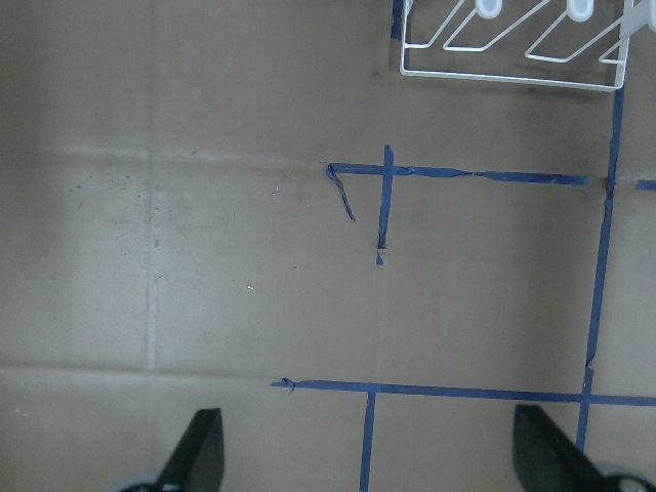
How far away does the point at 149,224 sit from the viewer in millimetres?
514

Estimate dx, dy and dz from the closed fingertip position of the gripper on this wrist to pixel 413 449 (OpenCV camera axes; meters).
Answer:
(0.083, 0.173, 0.379)

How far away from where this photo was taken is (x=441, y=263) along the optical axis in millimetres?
518

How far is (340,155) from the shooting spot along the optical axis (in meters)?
0.506

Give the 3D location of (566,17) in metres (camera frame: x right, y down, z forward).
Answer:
(0.244, -0.236, 0.491)

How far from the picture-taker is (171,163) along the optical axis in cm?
50.8

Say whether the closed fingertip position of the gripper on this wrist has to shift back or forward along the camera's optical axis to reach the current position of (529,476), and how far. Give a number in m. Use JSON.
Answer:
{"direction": "back", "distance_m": 0.026}

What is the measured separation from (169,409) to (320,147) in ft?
1.105

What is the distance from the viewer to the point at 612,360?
20.79 inches

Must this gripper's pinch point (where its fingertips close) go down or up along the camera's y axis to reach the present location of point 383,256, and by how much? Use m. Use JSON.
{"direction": "up", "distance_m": 0.046}

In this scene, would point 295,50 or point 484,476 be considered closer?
point 295,50

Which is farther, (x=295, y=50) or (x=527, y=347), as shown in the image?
(x=527, y=347)

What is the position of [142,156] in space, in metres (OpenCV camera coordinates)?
(-0.199, -0.095, 0.507)

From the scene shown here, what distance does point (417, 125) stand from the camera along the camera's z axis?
503mm

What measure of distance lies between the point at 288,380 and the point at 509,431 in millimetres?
256

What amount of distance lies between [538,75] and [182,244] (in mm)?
417

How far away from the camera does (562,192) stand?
51.0 cm

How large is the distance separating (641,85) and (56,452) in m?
0.758

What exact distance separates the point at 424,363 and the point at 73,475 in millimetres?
422

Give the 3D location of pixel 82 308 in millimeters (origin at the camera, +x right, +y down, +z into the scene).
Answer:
(-273, 68, 524)

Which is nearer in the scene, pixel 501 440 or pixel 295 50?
pixel 295 50

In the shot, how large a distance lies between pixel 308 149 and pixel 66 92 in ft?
0.856

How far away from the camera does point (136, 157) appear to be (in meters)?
0.507

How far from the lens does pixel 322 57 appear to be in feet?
1.627

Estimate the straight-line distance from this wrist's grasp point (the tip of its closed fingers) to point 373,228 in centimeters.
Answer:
36.4
